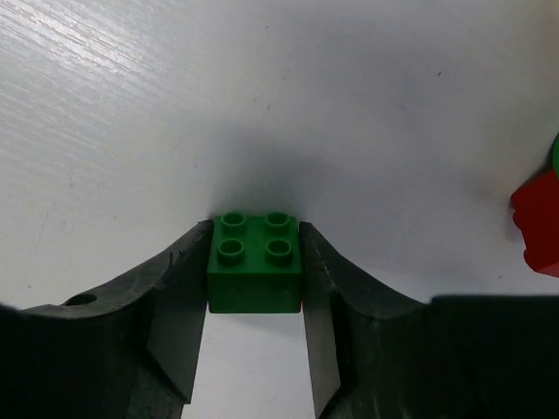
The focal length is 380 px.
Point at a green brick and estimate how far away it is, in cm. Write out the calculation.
Position in the image: (255, 265)
Edges: (254, 216), (254, 312)
Size in pixels = 312 − 216 = 96 px
Physical size ≈ 3.5 cm
Depth = focal length × physical size ÷ size in pixels = 380 × 3.5 ÷ 96 = 13.9 cm
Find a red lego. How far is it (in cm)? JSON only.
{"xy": [543, 216], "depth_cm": 13.2}
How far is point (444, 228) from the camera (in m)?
0.155
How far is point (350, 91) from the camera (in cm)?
12.5
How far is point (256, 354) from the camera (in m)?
0.193
